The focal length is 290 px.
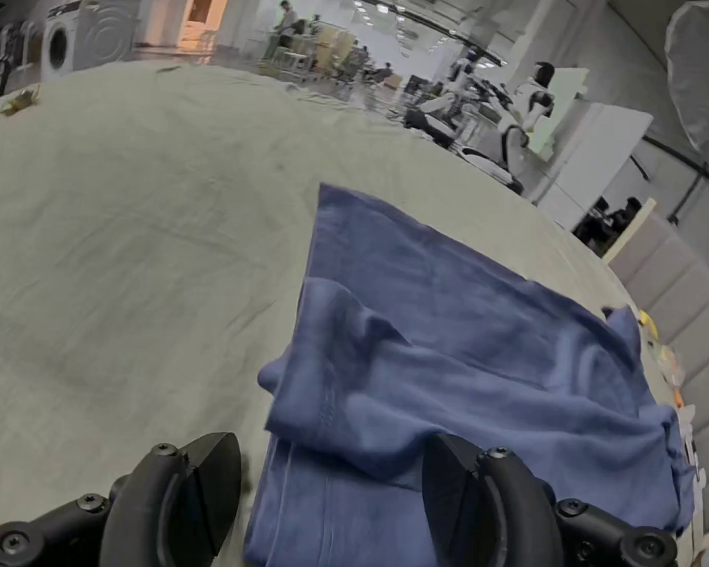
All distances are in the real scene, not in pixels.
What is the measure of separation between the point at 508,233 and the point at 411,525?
46.2 centimetres

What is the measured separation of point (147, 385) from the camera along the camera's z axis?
0.312 feet

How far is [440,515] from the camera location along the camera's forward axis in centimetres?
7.3

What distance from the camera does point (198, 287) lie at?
139 mm

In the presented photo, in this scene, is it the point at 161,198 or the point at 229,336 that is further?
the point at 161,198

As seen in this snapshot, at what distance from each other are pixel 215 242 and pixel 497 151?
333.0 cm

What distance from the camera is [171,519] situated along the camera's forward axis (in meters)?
0.043

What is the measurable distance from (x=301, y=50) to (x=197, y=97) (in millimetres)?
5579

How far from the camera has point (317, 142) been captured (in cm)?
36.4

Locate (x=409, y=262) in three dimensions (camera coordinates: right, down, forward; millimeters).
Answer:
(43, -17, 225)

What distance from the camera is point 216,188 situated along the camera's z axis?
0.669ft

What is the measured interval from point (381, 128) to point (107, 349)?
0.688m

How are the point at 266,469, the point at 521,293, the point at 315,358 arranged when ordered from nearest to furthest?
the point at 266,469 < the point at 315,358 < the point at 521,293

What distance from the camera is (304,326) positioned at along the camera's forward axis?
129 millimetres

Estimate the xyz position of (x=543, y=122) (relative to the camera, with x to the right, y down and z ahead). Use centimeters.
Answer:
(240.8, -206.4, 290.6)

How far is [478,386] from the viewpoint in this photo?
0.527ft

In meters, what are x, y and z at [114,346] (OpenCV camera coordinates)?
(-0.104, 0.026, 0.098)

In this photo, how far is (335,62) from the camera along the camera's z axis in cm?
508.0

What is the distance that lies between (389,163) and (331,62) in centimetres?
646.1

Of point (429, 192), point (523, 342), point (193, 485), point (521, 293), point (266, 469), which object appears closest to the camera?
point (193, 485)

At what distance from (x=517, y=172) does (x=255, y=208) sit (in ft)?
10.240

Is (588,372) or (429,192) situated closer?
(588,372)
